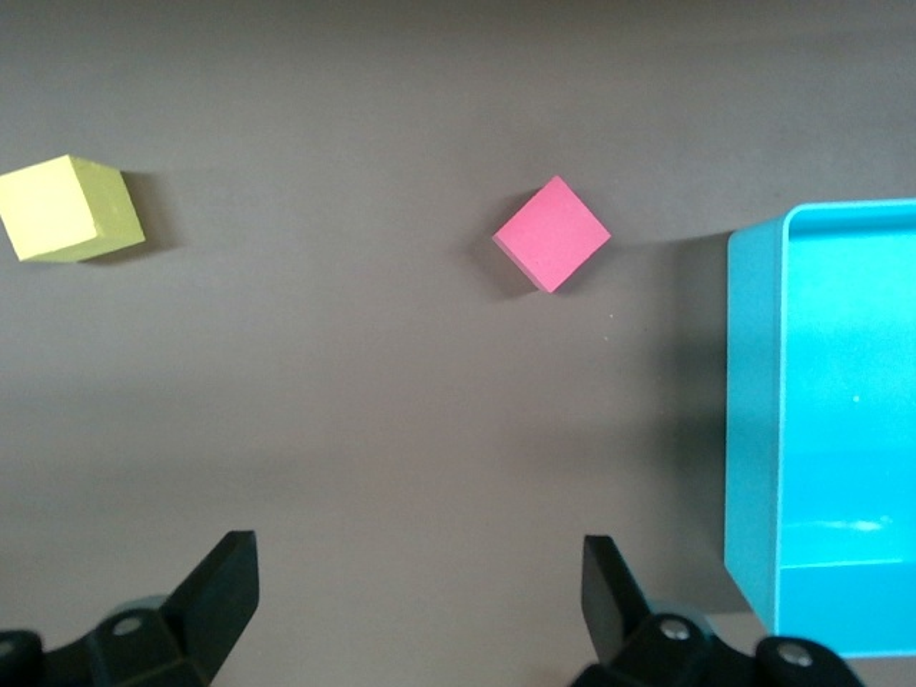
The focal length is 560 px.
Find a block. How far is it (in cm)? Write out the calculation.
Pixel: (554, 232)
Edge pixels: (520, 267), (583, 205)
Size in the image = √((583 - 520)² + (267 - 205)²) = 88 px
Physical size ≈ 6.4 cm
Distance from the camera = focal length × physical size / size in the image = 560 × 6.4 / 88 = 40.7 cm
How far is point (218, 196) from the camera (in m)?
0.453
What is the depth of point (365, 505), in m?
0.488
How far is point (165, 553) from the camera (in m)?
0.495
